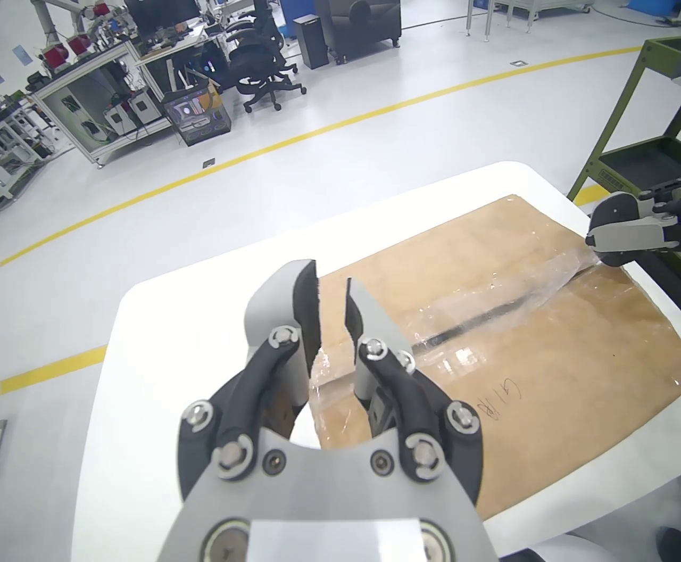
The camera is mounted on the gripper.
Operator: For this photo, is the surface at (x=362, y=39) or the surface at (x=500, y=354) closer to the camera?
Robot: surface at (x=500, y=354)
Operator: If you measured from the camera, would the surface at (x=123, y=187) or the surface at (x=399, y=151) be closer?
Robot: surface at (x=399, y=151)
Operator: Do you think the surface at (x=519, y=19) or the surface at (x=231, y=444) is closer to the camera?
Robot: surface at (x=231, y=444)
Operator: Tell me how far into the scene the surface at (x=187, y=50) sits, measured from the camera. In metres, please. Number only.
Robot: 2.38
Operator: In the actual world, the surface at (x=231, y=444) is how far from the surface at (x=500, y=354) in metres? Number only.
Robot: 0.23
